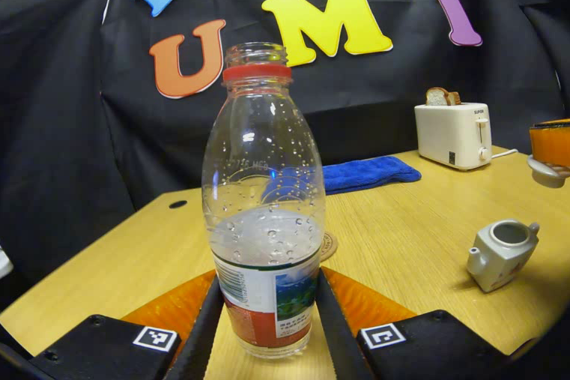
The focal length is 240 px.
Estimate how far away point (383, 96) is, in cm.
56.9
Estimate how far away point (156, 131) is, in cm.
69.6
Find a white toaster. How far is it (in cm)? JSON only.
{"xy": [455, 142], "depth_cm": 38.8}
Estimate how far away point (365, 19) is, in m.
0.51
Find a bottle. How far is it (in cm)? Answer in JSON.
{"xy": [261, 180], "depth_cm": 9.3}
